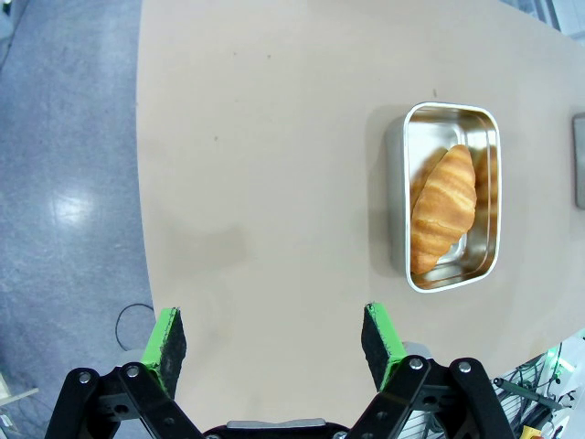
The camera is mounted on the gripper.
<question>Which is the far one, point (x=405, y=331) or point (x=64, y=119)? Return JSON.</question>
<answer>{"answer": "point (x=64, y=119)"}</answer>
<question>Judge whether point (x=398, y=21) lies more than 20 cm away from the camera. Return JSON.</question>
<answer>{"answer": true}</answer>
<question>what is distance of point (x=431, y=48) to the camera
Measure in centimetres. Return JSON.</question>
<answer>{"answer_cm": 32.5}</answer>
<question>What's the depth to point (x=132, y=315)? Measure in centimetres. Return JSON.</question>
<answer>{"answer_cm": 119.7}</answer>
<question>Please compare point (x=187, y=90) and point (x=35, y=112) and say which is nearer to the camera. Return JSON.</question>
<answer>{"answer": "point (x=187, y=90)"}</answer>
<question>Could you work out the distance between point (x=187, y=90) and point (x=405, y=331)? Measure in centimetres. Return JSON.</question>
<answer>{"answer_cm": 36.7}</answer>
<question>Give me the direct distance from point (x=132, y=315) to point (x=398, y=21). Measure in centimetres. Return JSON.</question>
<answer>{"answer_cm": 129.4}</answer>
